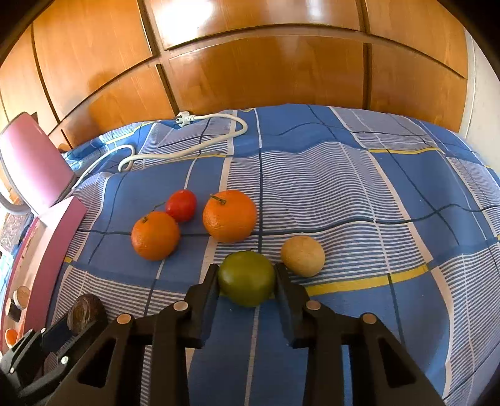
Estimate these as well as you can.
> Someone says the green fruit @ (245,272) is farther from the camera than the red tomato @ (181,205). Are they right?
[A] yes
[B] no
B
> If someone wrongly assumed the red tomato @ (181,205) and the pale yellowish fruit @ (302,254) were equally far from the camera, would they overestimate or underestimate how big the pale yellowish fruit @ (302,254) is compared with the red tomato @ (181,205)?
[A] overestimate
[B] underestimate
A
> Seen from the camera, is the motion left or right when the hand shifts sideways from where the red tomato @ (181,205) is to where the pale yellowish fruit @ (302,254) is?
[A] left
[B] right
B
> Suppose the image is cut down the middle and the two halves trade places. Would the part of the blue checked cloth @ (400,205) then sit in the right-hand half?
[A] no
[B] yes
A
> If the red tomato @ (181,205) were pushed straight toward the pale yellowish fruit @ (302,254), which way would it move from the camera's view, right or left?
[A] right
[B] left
A
